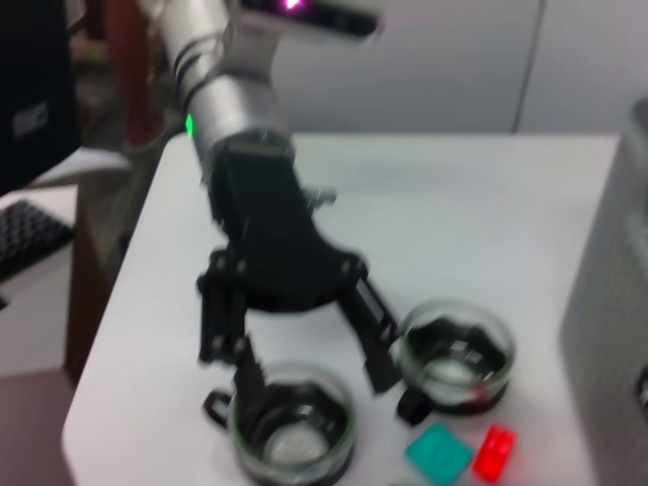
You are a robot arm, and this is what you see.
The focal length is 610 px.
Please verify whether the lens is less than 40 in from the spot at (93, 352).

Yes.

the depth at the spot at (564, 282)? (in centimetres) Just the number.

49.6

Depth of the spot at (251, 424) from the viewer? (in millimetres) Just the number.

374

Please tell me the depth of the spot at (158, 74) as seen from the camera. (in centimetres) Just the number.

231.5

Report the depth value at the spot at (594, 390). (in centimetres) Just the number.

38.2

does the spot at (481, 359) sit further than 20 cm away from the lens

Yes.

